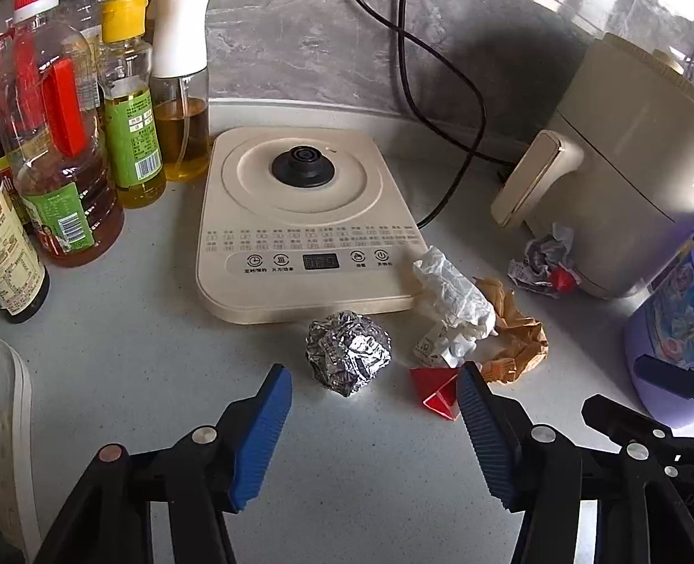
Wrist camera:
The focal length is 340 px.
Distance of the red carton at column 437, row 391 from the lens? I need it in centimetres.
20.9 centimetres
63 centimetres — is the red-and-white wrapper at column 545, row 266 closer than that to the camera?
Yes
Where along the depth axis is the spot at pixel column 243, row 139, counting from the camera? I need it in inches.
12.1 inches
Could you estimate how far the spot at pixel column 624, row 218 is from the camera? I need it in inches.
9.2 inches
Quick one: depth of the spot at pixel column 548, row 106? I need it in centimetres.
35.7 centimetres
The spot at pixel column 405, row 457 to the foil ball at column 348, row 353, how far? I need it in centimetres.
7.7 centimetres
